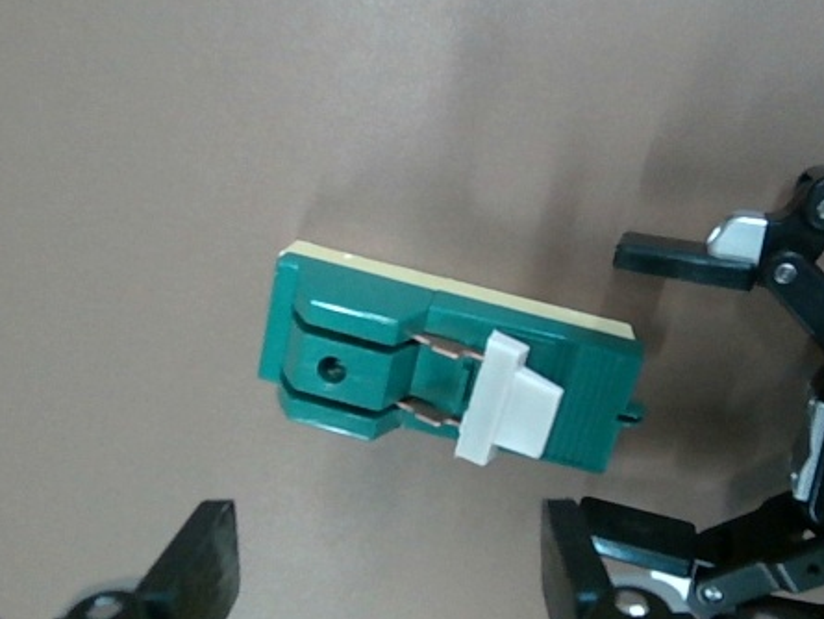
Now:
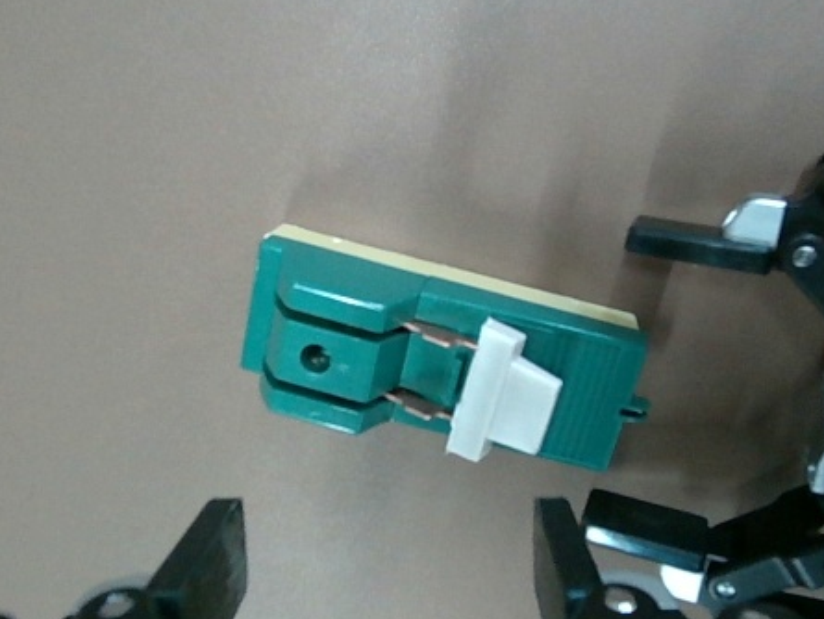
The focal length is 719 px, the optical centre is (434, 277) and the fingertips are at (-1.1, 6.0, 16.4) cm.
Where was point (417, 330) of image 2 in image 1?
[426, 342]
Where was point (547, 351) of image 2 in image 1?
[548, 361]
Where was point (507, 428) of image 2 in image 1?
[512, 433]
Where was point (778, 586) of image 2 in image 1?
[764, 590]
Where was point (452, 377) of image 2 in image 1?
[460, 386]
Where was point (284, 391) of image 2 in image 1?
[302, 401]
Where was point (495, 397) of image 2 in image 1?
[500, 405]
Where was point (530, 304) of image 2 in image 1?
[532, 316]
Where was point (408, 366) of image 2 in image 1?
[417, 375]
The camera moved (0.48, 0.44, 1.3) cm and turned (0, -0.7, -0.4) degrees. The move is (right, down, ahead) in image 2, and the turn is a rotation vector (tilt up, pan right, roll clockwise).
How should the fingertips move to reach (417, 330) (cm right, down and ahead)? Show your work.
Same point in image 1: (426, 342)
Lens distortion: small
Without the rotation = (426, 342) rotated by (0, 0.7, 0.4) degrees = (434, 342)
Parallax in x = 434 - 417 = 17 px
Pixels from centre = 434 - 434 = 0 px
Depth = (focal length * move right - pixels from centre * move ahead) / parallax = (719 * 0.48 - 0 * 1.3) / 17 = (345.12 - 0) / 17 = 345.12 / 17 = 20.3 cm
Right of the camera = (x - centre x) * depth / focal length = (417 - 434) * 20.3 / 719 = -0.5 cm
Down from the camera = (y - centre y) * depth / focal length = (330 - 277) * 20.3 / 719 = 1.5 cm
From the fingertips = (right, down, depth) - fingertips = (-0.5, 1.5, 20.3) - (-1.1, 6.0, 16.4) = (0.6, -4.5, 3.9) cm
Between the fingers? no
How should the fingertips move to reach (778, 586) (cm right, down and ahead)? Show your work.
Same point in image 1: (764, 590)
Lens distortion: small
Without the rotation = (764, 590) rotated by (0, 0.7, 0.4) degrees = (772, 594)
Parallax in y = 594 - 586 = 8 px, too small to triangulate
Depth by eye ≈ 18.0 cm
Right of the camera = (x - centre x) * depth / focal length = (778 - 434) * 18.0 / 719 = 8.6 cm
Down from the camera = (y - centre y) * depth / focal length = (586 - 277) * 18.0 / 719 = 7.7 cm
From the fingertips = (right, down, depth) - fingertips = (8.6, 7.7, 18.0) - (-1.1, 6.0, 16.4) = (9.7, 1.7, 1.6) cm
Between the fingers? no
